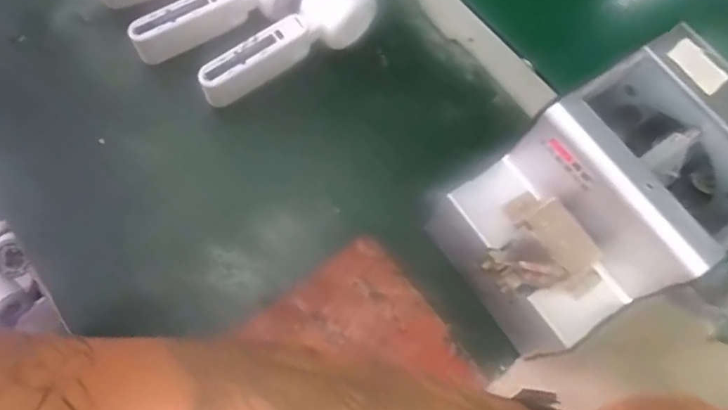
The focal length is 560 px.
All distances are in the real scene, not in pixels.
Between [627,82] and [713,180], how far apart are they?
82mm

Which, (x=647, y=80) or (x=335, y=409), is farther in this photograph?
(x=647, y=80)

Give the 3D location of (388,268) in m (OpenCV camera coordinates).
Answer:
(0.016, 0.044, 0.399)

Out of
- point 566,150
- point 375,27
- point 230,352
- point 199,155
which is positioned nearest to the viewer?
point 230,352

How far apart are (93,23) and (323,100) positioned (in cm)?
20.8

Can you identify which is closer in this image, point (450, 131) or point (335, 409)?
point (335, 409)

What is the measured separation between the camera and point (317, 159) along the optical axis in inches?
18.96

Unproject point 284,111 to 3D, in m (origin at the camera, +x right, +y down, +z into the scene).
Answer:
(-0.069, -0.081, 0.474)

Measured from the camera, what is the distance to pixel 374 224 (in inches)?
18.89

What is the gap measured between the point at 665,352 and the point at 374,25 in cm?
35.3

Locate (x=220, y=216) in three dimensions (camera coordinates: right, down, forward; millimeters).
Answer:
(-120, 9, 457)

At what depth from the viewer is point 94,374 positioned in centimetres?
22.4

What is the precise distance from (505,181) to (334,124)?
0.534 feet

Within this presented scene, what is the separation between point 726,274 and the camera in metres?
0.449

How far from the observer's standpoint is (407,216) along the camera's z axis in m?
0.483

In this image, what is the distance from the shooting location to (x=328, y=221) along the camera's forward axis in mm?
477

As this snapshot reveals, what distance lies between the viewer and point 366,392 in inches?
11.14

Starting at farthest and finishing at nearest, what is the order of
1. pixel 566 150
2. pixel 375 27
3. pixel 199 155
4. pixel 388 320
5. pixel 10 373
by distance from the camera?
pixel 375 27 > pixel 199 155 > pixel 388 320 > pixel 566 150 > pixel 10 373

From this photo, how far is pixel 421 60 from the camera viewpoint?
1.648ft

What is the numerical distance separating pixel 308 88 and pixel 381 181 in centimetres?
10.2

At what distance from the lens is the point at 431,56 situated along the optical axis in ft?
1.656

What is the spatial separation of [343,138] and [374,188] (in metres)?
0.051

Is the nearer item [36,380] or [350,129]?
[36,380]
